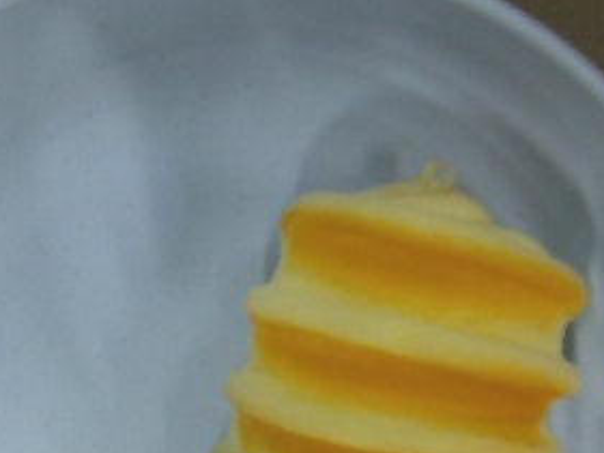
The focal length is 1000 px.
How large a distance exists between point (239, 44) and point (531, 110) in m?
0.058

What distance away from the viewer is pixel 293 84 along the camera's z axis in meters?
0.207

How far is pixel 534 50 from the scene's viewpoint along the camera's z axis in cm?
19.1

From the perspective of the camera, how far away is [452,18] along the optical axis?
19.0 cm

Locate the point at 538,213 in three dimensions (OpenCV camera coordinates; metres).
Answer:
(0.048, -0.002, 0.216)

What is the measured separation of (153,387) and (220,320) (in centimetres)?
2.2

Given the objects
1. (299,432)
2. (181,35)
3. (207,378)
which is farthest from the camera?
(207,378)

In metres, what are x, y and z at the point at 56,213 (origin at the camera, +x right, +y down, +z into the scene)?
(-0.053, -0.003, 0.211)

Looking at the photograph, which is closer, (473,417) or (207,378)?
(473,417)

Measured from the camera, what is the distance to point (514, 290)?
0.181 m

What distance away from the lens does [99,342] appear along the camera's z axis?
21.7cm

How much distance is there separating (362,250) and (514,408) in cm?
3.8

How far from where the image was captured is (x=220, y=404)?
21.9 centimetres

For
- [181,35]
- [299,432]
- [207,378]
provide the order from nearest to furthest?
[299,432]
[181,35]
[207,378]

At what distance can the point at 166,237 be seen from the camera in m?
0.213

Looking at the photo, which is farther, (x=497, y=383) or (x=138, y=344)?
(x=138, y=344)

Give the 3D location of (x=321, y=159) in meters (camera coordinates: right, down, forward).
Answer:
(0.004, -0.014, 0.212)

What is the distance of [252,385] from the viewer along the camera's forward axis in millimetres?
184

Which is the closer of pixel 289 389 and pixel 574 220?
pixel 289 389

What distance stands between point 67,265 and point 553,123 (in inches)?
4.07

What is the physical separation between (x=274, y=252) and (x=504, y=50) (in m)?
0.061

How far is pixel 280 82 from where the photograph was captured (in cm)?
20.7

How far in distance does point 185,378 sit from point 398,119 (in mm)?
72
